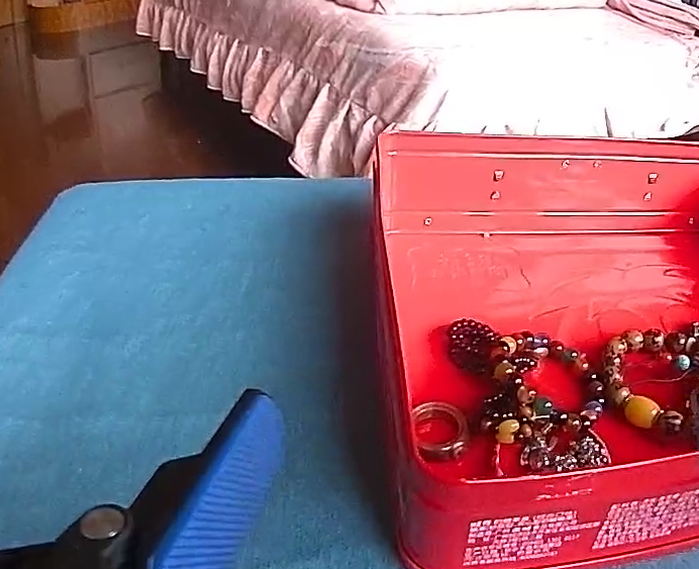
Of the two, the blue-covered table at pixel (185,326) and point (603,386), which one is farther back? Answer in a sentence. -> Between the blue-covered table at pixel (185,326) and point (603,386), the more distant from the lens is the blue-covered table at pixel (185,326).
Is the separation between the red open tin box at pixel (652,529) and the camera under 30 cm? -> yep
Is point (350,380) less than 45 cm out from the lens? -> yep
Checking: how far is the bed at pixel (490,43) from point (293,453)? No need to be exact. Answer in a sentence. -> The estimated distance from point (293,453) to the bed at pixel (490,43) is 87 cm.
